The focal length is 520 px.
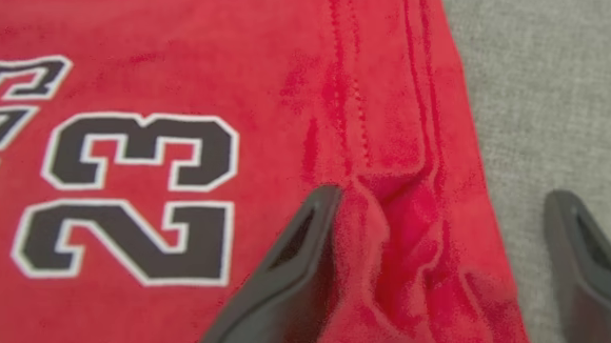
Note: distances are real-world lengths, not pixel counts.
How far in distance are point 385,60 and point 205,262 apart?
0.054 meters

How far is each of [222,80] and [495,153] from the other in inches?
2.32

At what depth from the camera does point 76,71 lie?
0.393ft

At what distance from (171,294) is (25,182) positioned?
0.111ft

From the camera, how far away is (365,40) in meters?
0.116

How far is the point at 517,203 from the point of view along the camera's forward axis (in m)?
0.092

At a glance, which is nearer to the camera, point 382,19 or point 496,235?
point 496,235

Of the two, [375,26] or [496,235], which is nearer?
[496,235]

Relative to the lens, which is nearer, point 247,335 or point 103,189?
point 247,335

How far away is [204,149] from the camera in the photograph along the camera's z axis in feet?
0.352

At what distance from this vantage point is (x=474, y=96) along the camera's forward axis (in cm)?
10.7

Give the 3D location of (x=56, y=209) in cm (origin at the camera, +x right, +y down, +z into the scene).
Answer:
(-4.1, 0.7, 10.0)

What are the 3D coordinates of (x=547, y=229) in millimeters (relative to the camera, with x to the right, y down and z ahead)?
(43, 11, 87)

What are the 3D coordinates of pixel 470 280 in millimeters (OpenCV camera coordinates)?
(27, 18, 82)

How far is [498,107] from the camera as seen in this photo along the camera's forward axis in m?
0.104

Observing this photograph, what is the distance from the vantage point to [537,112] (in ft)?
0.333

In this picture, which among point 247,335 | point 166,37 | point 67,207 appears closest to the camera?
point 247,335

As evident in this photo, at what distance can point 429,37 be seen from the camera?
0.377 feet

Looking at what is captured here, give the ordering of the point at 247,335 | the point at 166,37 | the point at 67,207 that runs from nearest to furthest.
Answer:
1. the point at 247,335
2. the point at 67,207
3. the point at 166,37

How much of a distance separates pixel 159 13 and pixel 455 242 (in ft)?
0.283

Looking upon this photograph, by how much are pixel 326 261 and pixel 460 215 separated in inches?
1.00

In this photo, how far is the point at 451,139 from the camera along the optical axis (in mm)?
100

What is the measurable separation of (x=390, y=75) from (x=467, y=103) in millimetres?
17
